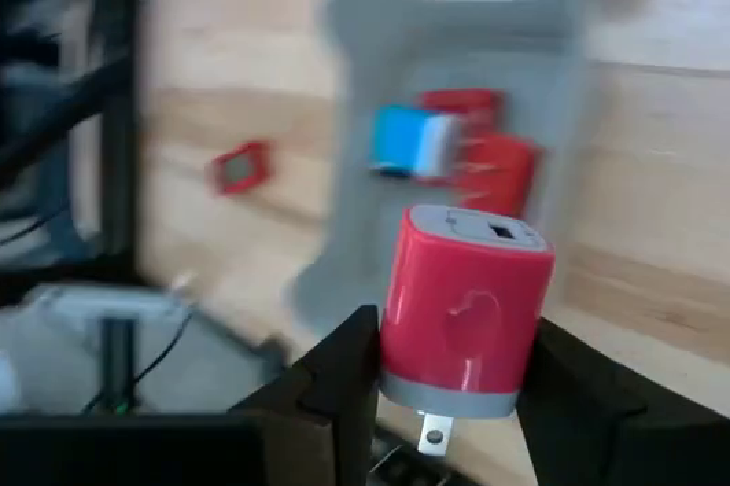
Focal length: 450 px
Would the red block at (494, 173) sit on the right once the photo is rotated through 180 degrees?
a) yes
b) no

b

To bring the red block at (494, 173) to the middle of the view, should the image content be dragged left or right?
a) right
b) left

b

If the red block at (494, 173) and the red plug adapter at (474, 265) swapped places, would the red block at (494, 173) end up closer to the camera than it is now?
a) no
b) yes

b

